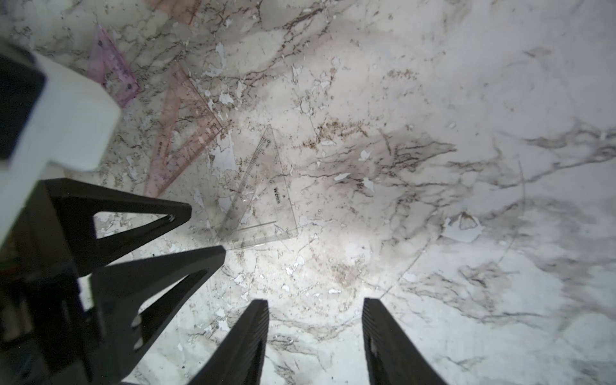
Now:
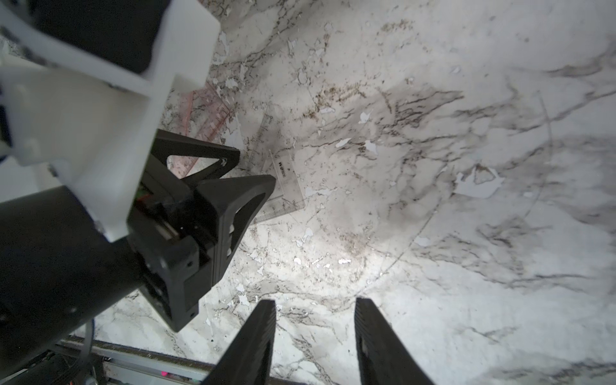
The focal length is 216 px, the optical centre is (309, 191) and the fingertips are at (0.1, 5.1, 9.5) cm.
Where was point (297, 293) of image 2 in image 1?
[283, 320]
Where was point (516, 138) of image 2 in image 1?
[497, 193]
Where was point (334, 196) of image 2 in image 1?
[329, 228]
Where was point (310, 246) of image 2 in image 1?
[300, 275]
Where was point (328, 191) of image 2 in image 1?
[323, 222]
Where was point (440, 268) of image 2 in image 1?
[423, 303]
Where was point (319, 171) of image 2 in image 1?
[315, 201]
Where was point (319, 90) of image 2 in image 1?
[321, 122]
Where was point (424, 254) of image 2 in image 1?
[410, 289]
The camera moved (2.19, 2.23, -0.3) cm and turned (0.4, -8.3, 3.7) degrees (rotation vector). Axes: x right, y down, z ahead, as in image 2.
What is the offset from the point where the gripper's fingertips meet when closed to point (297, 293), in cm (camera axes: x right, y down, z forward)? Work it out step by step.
Same point in image 1: (283, 320)
Lens distortion: small
Corrected for the turn = (283, 320) rotated by (-0.4, 8.3, -3.7) degrees = (323, 322)
Disparity in y = 322 - 293 = 29 px
Pixels from centre = 322 - 191 = 131 px
Depth = (focal length * move down - pixels from centre * move ahead) / disparity = (216 * 2.23 - 131 * (-0.3)) / 29 = (481.68 - (-39.3)) / 29 = 520.98 / 29 = 18.0 cm
Right of the camera ~ -1.0 cm
Down from the camera ~ 8.0 cm
Offset = (right, down, depth) - fingertips = (-1.0, 8.0, 18.0) - (0.1, 5.1, 9.5) = (-1.1, 2.9, 8.5) cm
Would closing now pinch that exact spot? no
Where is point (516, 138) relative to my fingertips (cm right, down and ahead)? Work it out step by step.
Same point in image 1: (497, 193)
Lens distortion: small
Corrected for the turn = (497, 193) rotated by (-0.4, 8.3, -3.7) degrees = (560, 180)
Disparity in x = 560 - 516 = 44 px
Pixels from centre = 560 - 309 = 251 px
Depth = (focal length * move right - pixels from centre * move ahead) / disparity = (216 * 2.19 - 251 * (-0.3)) / 44 = (473.04 - (-75.3)) / 44 = 548.34 / 44 = 12.5 cm
Right of the camera ~ 12.0 cm
Down from the camera ~ -2.9 cm
Offset = (right, down, depth) - fingertips = (12.0, -2.9, 12.5) - (0.1, 5.1, 9.5) = (11.9, -8.0, 3.0) cm
Would closing now pinch that exact spot? no
